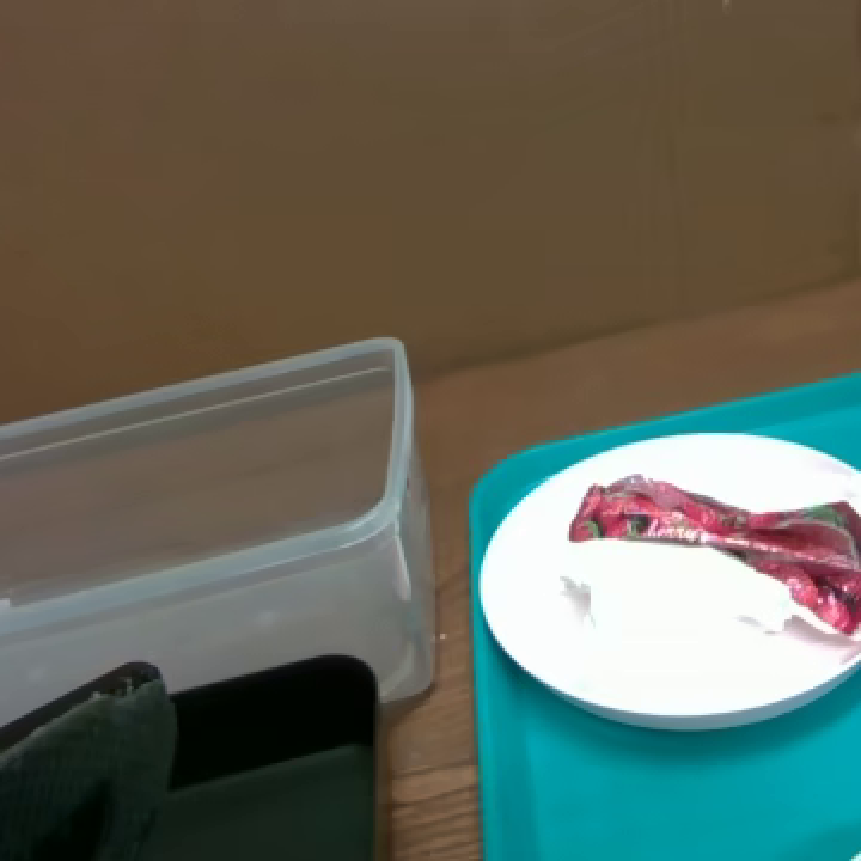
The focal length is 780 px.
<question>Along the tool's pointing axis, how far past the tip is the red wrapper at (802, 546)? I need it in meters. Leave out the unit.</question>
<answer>0.184</answer>
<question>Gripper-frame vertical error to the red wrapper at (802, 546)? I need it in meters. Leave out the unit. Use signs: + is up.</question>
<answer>-0.101</answer>
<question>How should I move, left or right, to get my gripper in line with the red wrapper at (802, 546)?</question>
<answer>right</answer>
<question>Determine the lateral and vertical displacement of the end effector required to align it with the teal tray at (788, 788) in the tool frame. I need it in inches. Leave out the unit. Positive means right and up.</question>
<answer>[3.2, -5.9]</answer>
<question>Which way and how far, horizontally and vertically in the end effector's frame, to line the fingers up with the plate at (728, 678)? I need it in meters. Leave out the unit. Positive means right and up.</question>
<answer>[0.070, -0.143]</answer>
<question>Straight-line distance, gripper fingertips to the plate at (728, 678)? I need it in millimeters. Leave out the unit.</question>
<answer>222</answer>
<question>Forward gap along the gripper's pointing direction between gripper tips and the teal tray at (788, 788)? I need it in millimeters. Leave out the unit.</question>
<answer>110</answer>
